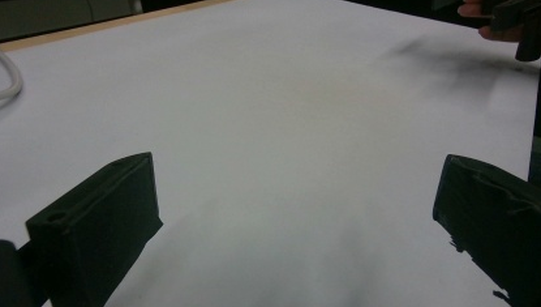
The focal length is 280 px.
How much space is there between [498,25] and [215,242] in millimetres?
313

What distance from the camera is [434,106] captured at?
0.925 ft

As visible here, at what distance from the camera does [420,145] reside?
23.2cm

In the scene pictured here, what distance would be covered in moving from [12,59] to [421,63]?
0.483 m

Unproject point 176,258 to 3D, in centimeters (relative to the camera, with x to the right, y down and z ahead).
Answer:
(-4.9, 5.4, 14.6)

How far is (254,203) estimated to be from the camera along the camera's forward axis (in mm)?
177

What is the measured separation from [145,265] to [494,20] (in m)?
0.345

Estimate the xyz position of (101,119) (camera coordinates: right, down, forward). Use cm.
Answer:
(-14.2, -2.8, 23.3)

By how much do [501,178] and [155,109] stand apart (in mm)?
244

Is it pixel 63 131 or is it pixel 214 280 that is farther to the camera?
pixel 63 131

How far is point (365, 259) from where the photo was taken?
15.3 cm

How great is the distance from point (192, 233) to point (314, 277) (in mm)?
70

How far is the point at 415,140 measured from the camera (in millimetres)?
236

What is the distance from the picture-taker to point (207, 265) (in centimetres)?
14.4

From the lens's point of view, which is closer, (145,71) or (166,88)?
(166,88)

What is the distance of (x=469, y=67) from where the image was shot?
36.2cm

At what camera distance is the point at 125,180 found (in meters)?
0.073

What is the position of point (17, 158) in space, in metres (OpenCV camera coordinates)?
(-0.176, 0.004, 0.192)

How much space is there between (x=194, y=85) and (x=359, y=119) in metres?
0.164

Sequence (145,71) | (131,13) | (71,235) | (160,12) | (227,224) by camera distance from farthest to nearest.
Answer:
(131,13)
(160,12)
(145,71)
(227,224)
(71,235)

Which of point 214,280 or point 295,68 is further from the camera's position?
point 295,68

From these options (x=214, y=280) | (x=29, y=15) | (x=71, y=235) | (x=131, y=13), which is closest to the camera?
(x=71, y=235)

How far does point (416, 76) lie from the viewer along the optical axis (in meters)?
0.332
